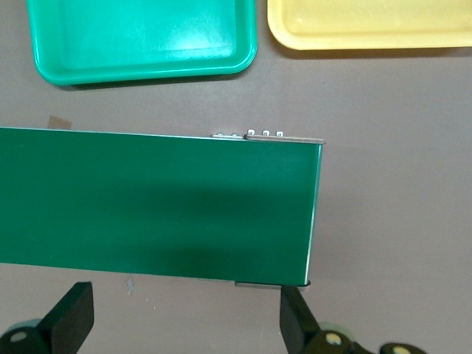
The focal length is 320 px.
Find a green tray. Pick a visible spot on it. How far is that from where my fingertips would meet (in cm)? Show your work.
Where the fingertips would meet: at (189, 292), depth ~ 16.4 cm
Green tray: at (142, 27), depth ~ 37.0 cm
Forward = object depth - fingertip depth = 37.0 - 16.4 = 20.6 cm
Right of the fingertips ~ -6.8 cm
Down from the fingertips ~ -23.4 cm
Total distance = sqrt(forward**2 + right**2 + down**2) = sqrt(20.6**2 + (-6.8)**2 + (-23.4)**2) = 31.9 cm
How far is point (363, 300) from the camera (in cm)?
40.6
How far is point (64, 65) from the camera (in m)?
0.381
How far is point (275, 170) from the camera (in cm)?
32.0
